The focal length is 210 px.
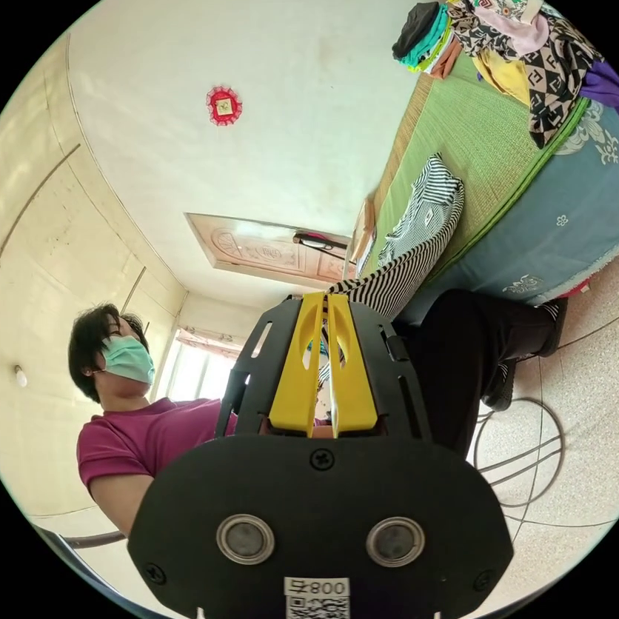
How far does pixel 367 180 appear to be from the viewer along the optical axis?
129.5 cm

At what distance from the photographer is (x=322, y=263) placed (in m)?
2.48

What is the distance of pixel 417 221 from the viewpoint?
0.62 meters

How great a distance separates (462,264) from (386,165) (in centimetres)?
115.2

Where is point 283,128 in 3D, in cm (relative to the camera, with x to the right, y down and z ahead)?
(-18.7, -119.5, 104.5)

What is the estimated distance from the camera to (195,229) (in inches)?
89.41

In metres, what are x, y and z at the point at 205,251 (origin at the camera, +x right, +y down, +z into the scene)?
(-1.486, -0.808, 2.652)

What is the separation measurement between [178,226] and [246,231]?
979 mm

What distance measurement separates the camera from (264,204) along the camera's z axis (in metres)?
1.75

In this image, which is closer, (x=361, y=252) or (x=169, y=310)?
(x=361, y=252)

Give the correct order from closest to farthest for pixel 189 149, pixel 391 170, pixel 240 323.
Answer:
pixel 391 170
pixel 189 149
pixel 240 323

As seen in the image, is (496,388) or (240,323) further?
(240,323)

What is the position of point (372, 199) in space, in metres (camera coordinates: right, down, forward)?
(0.484, -0.856, 1.421)

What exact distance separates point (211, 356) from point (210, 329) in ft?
1.85

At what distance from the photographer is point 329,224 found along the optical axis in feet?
5.97

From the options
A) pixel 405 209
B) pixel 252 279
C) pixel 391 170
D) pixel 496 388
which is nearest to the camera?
pixel 496 388

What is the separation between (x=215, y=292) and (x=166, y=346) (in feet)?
5.25

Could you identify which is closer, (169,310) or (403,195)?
(403,195)

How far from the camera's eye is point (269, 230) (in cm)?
209.7

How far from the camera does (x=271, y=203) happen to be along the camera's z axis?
5.622 ft

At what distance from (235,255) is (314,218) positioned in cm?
143.6

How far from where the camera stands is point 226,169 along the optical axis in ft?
4.64
